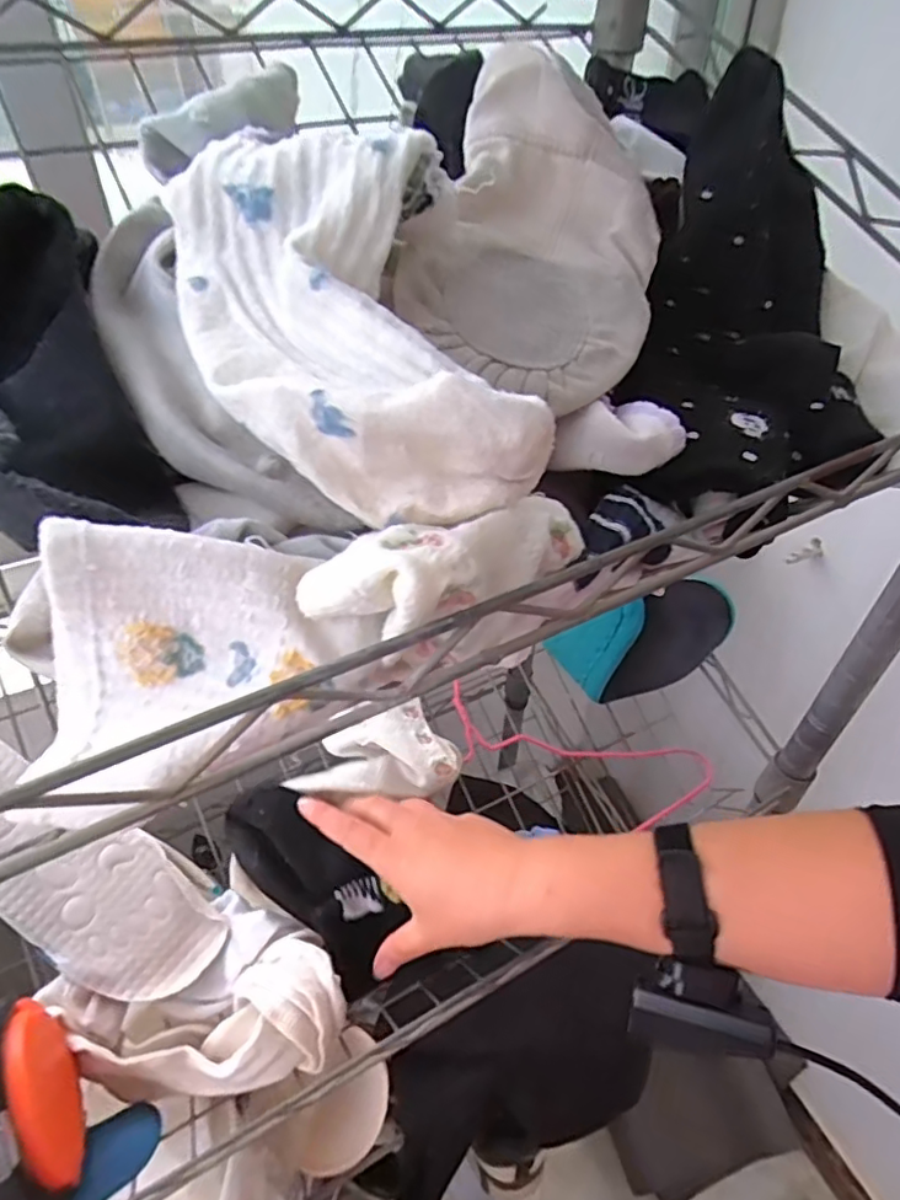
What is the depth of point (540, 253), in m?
0.26
